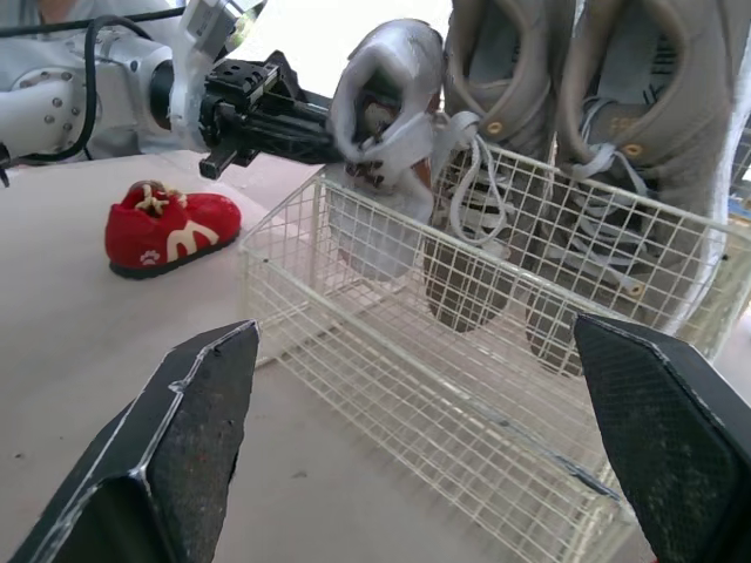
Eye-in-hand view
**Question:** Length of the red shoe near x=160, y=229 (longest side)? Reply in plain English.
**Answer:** I make the red shoe near x=160, y=229 about 12.4 cm.

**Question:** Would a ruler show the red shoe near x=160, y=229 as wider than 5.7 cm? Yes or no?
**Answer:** yes

